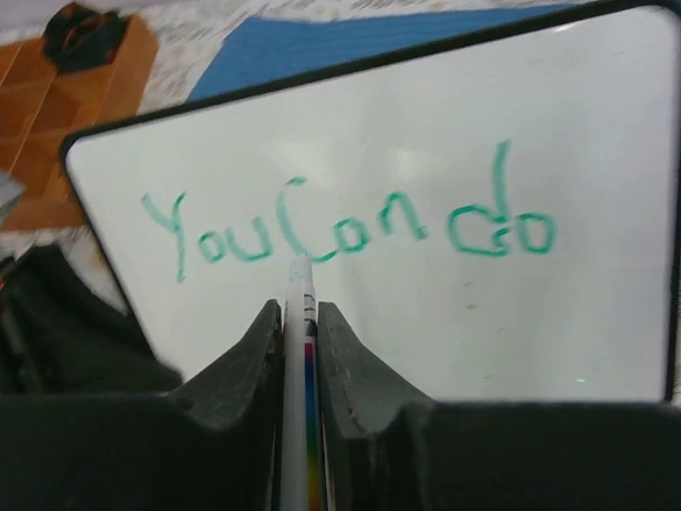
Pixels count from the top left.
What distance separates the point at [360, 371] from the camera? Answer in millimetres. Leave out the unit. -> 92
What distance separates the point at [551, 283] from the camera? Answer in millimetres. Leave out the unit. -> 247
What distance separates the point at [168, 302] from the camera? Answer in millimetres. Leave out the unit. -> 303
What distance separates the point at [58, 268] from the camera? Answer in millimetres. Leave out the unit. -> 315
